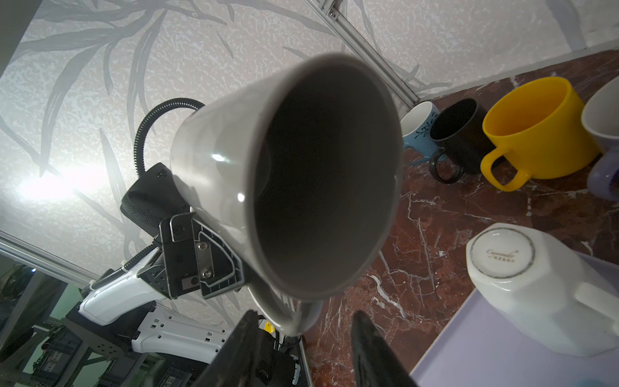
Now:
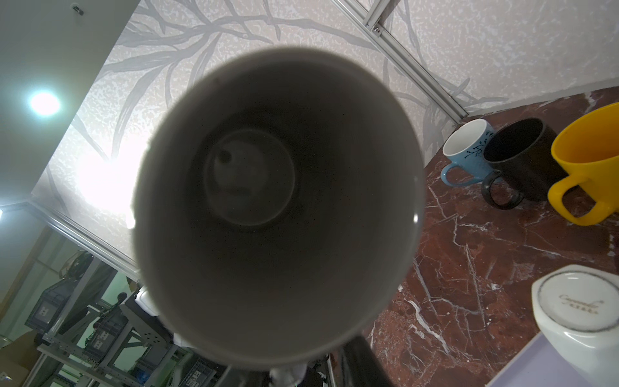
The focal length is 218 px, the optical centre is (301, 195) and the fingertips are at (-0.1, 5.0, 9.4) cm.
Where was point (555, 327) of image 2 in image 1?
[483, 278]
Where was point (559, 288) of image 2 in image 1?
[486, 244]
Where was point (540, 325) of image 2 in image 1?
[473, 279]
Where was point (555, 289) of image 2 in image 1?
[483, 245]
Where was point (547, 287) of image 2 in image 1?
[477, 244]
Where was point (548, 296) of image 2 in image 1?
[478, 252]
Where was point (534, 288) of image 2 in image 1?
[468, 247]
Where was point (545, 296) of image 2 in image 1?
[475, 252]
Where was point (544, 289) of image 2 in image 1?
[475, 247]
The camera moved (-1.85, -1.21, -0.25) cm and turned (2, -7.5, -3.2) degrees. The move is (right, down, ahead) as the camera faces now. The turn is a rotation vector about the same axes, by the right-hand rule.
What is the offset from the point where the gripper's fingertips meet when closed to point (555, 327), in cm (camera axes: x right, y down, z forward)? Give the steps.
Same point in image 1: (483, 278)
Lens distortion: small
Corrected for the turn = (483, 278) rotated by (-2, 7.5, 3.2) degrees = (535, 311)
Shift in x = 535 - 555 = -20 px
Pixels from centre = 535 - 301 = 234 px
Depth = (focal length · move right - pixels from centre · move ahead) / shift = (218 · (-1.85) - 234 · (-0.25)) / (-20) = (-403.3 - (-58.5)) / (-20) = -344.8 / (-20) = 17.2 cm
Right of the camera ≈ 20.1 cm
Down from the camera ≈ 9.8 cm
Offset = (right, down, depth) - fingertips = (20.1, 9.8, 17.2) - (-0.1, 5.0, 9.4) = (20.2, 4.8, 7.8) cm
Between the fingers? no
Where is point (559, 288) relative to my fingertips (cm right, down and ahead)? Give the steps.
Same point in image 1: (486, 244)
Lens distortion: small
Corrected for the turn = (486, 244) rotated by (-2, 7.5, 3.2) degrees = (540, 272)
Shift in x = 540 - 559 = -19 px
Pixels from centre = 540 - 301 = 239 px
Depth = (focal length · move right - pixels from centre · move ahead) / shift = (218 · (-1.85) - 239 · (-0.25)) / (-19) = (-403.3 - (-59.75)) / (-19) = -343.55 / (-19) = 18.1 cm
Right of the camera ≈ 21.5 cm
Down from the camera ≈ 7.3 cm
Offset = (right, down, depth) - fingertips = (21.5, 7.3, 18.1) - (-0.1, 5.0, 9.4) = (21.6, 2.3, 8.7) cm
Between the fingers? no
